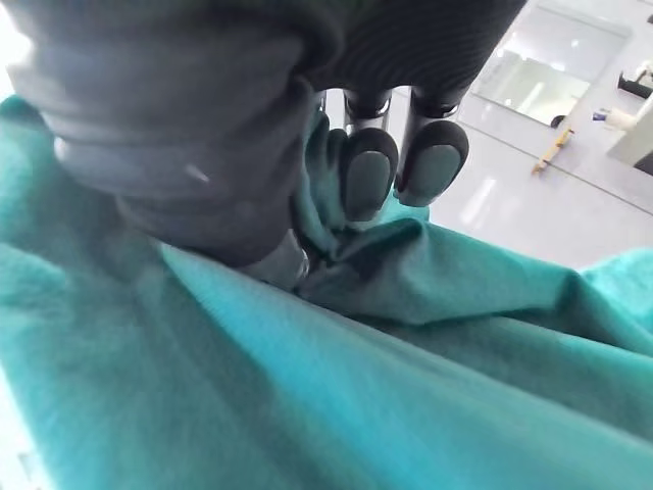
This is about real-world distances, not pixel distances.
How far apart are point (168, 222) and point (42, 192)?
4.5cm

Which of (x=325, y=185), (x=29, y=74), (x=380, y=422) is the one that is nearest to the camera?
(x=29, y=74)

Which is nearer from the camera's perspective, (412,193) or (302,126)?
(302,126)

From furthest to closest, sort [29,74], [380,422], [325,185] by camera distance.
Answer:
[325,185] > [380,422] > [29,74]

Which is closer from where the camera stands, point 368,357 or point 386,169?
point 368,357

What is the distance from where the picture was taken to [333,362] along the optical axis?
6.5 centimetres

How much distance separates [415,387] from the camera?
2.54 inches

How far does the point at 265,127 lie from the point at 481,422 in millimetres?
69

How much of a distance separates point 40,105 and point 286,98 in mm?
34

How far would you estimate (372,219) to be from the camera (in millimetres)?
102

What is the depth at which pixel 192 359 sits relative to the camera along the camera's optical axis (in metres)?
0.068

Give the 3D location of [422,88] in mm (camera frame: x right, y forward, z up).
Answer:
(21, 63, 34)

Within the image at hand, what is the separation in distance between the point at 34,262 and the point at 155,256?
26mm

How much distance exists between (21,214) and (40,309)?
0.028 meters

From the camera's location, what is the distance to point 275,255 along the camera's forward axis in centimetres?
7.6

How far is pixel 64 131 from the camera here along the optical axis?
0.045m

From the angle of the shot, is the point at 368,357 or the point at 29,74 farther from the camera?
the point at 368,357

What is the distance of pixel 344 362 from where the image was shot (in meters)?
0.065

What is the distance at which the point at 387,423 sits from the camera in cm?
6.2

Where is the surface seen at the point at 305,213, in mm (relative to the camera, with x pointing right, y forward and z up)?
(-3, 79, 11)

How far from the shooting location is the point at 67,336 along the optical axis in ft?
0.211

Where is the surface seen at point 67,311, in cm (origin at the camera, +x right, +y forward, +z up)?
(-5.4, 6.7, -1.2)
